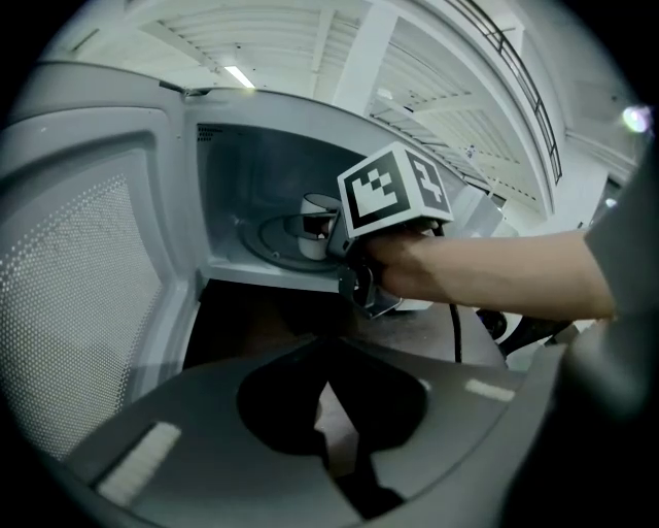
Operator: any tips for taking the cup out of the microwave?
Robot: Grip it firmly by the side or rim, keep it upright in case it holds something, and lift it clear of the turntable before pulling it straight out.
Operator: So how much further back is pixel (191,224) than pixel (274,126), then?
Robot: 0.030 m
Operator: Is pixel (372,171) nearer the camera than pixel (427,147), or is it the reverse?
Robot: pixel (372,171)
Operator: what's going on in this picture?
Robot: A person's arm is working a handheld gripper with a marker cube on it at a white cup inside an open microwave, seen from a wrist camera.
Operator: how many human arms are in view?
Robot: There is one human arm in view.
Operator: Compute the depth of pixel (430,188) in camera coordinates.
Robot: 0.097 m
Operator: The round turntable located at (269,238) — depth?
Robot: 0.272 m
